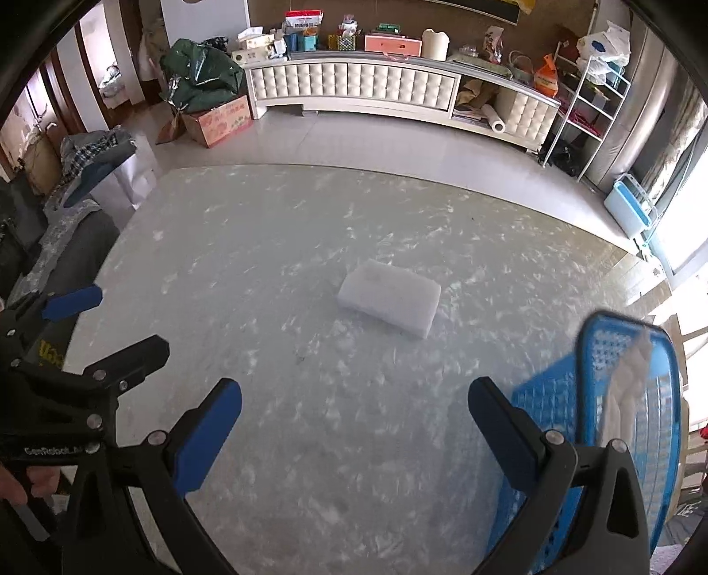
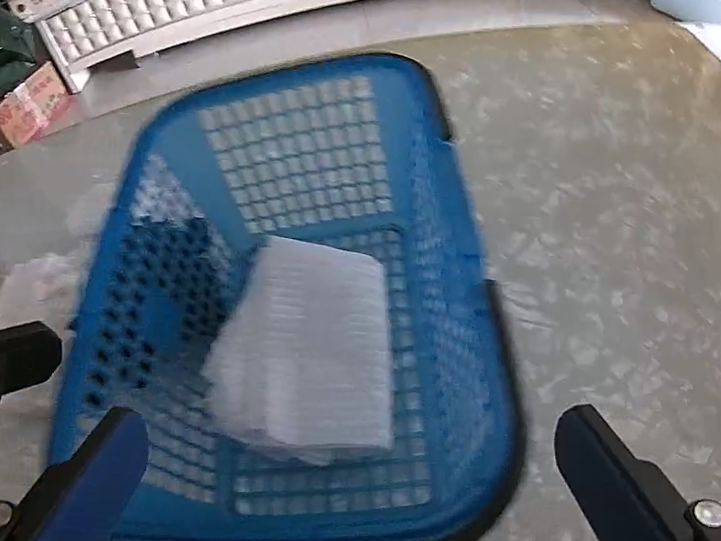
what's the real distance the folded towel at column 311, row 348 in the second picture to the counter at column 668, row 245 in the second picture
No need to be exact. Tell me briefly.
About 27 centimeters.
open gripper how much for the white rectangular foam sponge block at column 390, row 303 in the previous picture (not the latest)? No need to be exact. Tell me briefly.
Around 5 centimeters across.
